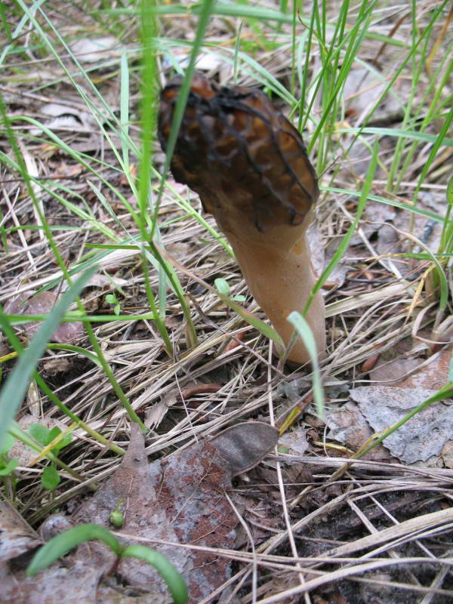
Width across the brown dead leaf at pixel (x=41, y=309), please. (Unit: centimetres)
2.0 centimeters.
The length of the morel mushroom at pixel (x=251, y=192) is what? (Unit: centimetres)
8.4 centimeters.
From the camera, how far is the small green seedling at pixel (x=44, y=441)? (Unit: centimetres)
20.5 centimeters.
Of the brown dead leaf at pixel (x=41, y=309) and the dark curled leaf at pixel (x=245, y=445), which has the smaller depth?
The dark curled leaf.
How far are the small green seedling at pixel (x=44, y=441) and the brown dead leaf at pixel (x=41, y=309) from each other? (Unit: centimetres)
8.5 centimeters.
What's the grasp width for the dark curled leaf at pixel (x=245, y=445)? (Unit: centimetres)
1.4 centimeters.
